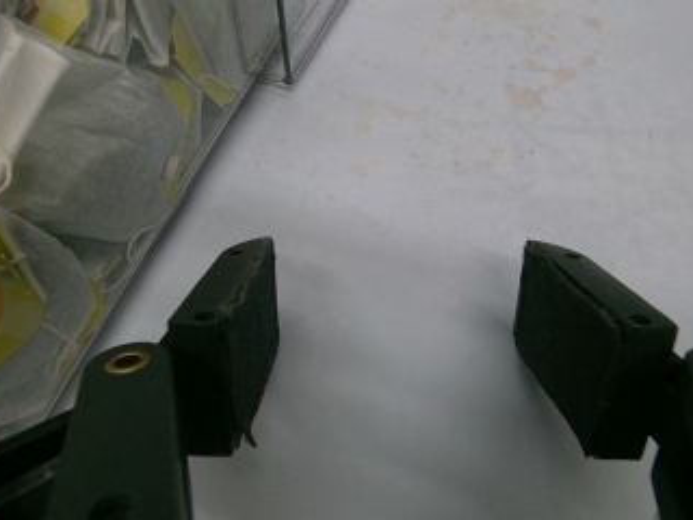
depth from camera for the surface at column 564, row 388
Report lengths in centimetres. 7.7
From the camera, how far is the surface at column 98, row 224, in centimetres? 9.8
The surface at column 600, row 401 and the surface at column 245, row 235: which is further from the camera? surface at column 245, row 235
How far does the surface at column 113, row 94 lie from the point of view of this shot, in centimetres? 9.3
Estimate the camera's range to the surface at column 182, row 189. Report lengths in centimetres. 12.3
